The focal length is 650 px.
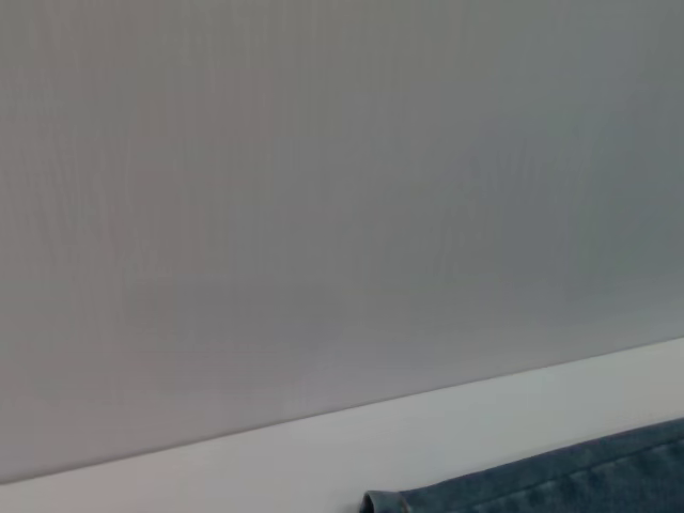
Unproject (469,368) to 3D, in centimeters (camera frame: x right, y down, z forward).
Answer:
(8.0, 6.5, 38.9)

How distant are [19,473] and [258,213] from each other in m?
0.181

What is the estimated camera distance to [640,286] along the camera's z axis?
0.391 meters

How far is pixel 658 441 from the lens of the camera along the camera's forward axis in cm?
35.8

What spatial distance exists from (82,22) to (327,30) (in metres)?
0.082

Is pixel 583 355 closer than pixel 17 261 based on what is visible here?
No

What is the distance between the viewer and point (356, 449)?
35.1 cm

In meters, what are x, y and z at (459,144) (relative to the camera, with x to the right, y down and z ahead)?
(0.054, -0.050, 0.285)

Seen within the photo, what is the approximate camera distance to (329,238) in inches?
11.56

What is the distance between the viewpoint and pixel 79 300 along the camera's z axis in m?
0.271

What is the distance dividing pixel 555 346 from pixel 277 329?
0.185 m

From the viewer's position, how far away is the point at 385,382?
37.1cm

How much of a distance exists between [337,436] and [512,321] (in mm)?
119

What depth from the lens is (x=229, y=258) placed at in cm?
28.2

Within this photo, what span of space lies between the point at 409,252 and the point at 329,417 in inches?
4.49

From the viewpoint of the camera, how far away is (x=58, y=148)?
0.755ft

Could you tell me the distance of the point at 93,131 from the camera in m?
0.231

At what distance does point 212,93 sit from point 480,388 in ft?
0.815

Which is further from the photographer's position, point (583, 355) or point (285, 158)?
point (583, 355)

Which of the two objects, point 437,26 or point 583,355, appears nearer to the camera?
point 437,26

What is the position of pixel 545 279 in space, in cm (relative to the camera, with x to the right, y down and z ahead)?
(11.6, 1.1, 36.0)
